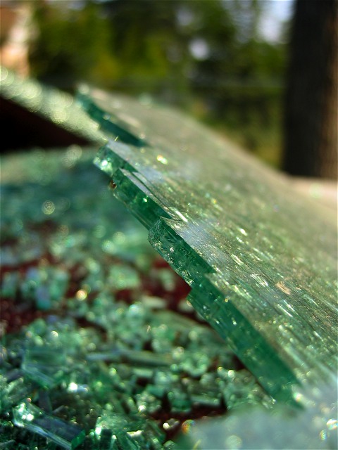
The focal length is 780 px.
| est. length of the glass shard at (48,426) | 2 cm |
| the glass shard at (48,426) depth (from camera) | 21 cm |
